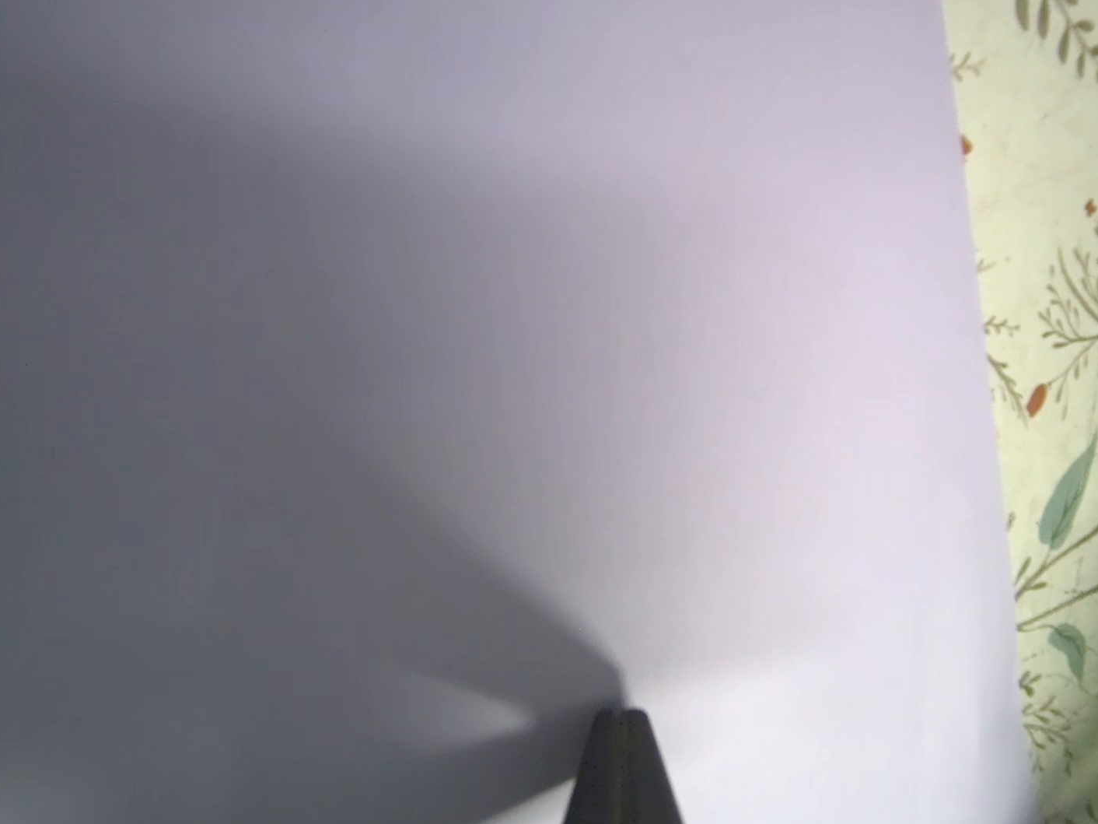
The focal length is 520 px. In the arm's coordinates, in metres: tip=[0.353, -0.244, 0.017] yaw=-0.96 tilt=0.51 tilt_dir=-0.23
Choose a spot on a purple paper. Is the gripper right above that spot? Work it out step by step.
Purple paper: at (596, 296)
Spot straight below the gripper: (612, 727)
Error right in the picture ≈ -0.003 m
Error up in the picture ≈ 0.072 m
Picture right, in the arm's axes = (cos(yaw), sin(yaw)) = (cos(-0.96), sin(-0.96)) = (0.574, -0.819)
Picture up, in the arm's axes = (-sin(yaw), cos(yaw)) = (0.819, 0.574)
Move = error right × picture right + error up × picture up = -0.003 × (0.574, -0.819) + 0.072 × (0.819, 0.574) = (0.057, 0.044) m
New position = tip + move = (0.353, -0.244) + (0.057, 0.044) = (0.410, -0.200) m
Length of the move = √(0.057² + 0.044²) = 0.072 m
Lined up (within 0.02 m)? 0.072 ≥ 0.02, so no
